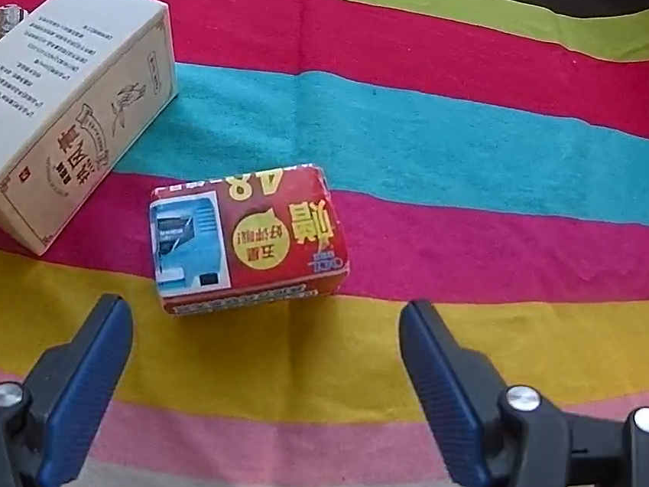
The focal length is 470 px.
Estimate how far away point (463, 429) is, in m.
0.07
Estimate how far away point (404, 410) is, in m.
0.14
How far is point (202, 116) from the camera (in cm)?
20.2
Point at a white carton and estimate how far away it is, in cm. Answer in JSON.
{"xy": [53, 115], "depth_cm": 13.7}
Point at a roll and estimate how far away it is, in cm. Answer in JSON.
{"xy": [0, 21], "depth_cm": 19.5}
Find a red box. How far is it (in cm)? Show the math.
Pixel: (250, 250)
Edge pixels: (153, 254), (339, 225)
Apparent size = sqrt((339 - 153)^2 + (254 - 225)^2) = 188 px
Actual size: about 5.8 cm
Distance from the camera = focal length * actual size / apparent size = 470 * 5.8 / 188 = 14.5 cm
